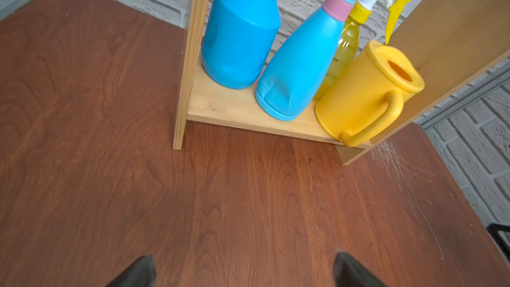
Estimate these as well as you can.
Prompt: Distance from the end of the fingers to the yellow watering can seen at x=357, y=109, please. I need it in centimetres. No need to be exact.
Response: 27 cm

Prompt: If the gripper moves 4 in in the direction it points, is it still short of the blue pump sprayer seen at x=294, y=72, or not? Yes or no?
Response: yes

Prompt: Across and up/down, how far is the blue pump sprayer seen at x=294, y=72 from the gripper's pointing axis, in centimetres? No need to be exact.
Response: right: 6 cm, up: 6 cm

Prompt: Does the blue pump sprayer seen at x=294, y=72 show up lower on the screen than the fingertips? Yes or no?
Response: no

